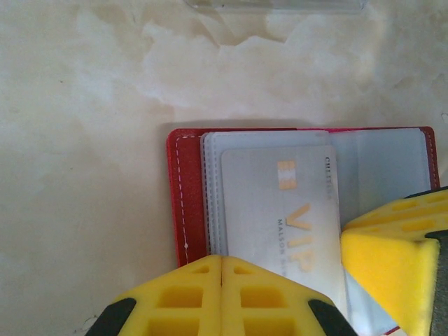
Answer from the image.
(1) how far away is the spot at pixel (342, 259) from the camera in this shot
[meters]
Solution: roughly 0.115 meters
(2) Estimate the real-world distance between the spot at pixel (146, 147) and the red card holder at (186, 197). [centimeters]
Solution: roughly 2.2 centimeters
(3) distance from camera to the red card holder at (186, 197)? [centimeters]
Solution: roughly 9.6 centimeters
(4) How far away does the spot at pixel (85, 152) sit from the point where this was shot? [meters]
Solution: roughly 0.088 meters
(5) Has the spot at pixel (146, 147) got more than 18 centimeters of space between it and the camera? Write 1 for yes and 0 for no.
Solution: 0
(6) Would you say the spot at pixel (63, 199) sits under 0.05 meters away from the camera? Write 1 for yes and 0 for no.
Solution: 0
